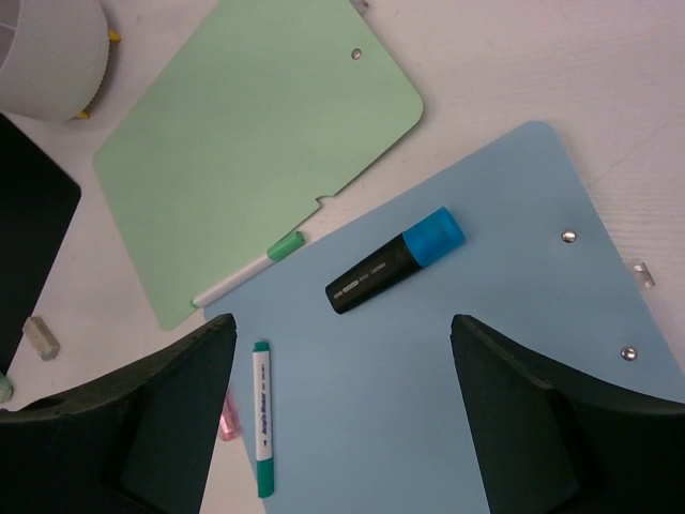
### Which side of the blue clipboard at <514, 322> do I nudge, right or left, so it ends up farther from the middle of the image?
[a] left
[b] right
a

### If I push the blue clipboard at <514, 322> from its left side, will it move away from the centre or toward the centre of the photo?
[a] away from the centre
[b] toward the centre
a

